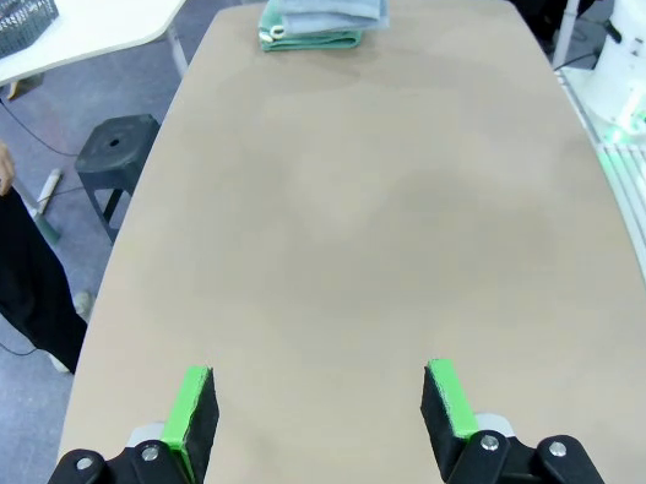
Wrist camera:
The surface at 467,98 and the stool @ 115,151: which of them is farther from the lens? The stool @ 115,151
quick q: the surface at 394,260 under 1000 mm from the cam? Yes
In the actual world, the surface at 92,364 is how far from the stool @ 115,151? Roughly 1092 mm
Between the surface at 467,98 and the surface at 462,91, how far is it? Roughly 17 mm
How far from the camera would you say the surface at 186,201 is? Roughly 515 mm
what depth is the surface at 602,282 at Roughly 399 mm
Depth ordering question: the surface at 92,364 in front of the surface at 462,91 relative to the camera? Yes
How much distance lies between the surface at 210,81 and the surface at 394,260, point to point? Roughly 433 mm
